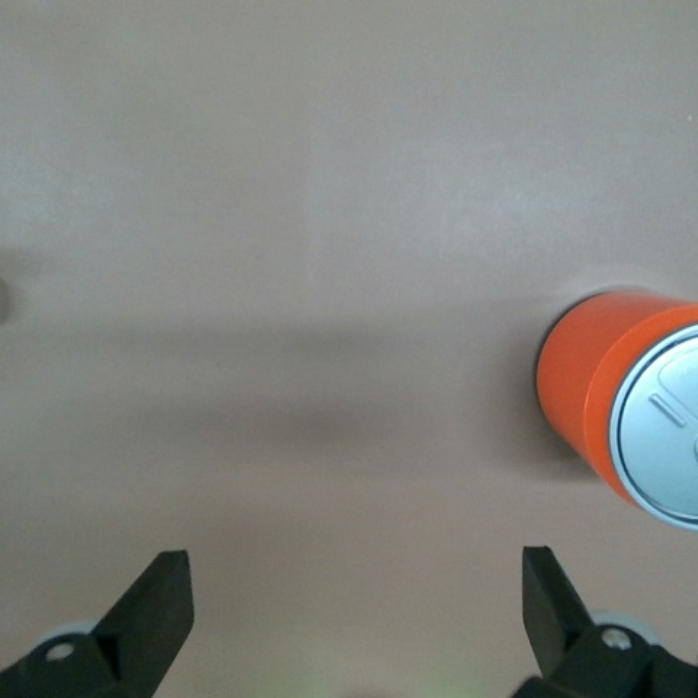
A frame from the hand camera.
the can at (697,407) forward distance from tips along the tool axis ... 25.1 centimetres
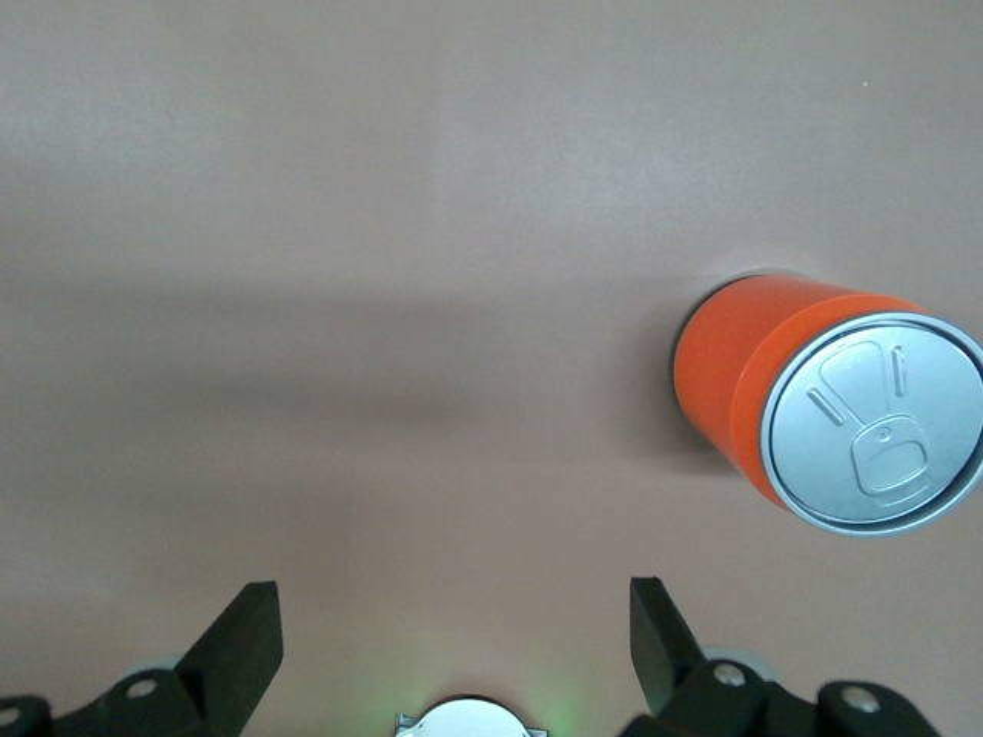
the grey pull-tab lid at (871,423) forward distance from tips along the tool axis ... 24.5 centimetres
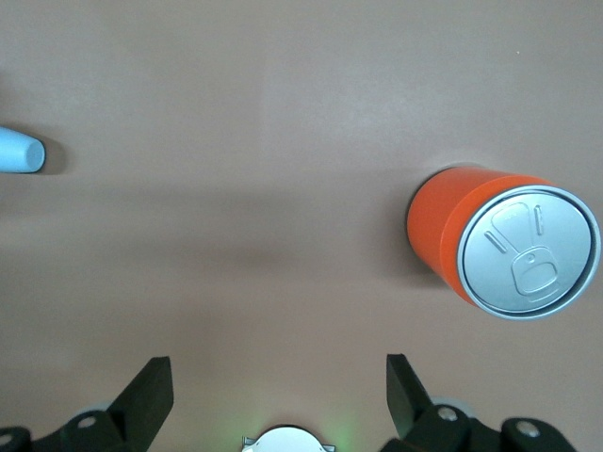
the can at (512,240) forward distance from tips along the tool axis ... 25.6 centimetres
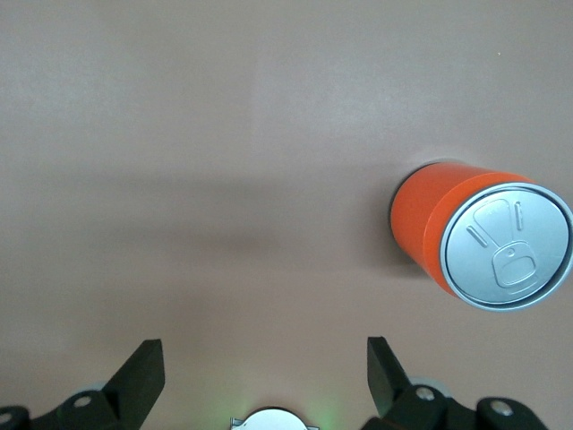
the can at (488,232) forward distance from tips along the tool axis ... 25.1 centimetres
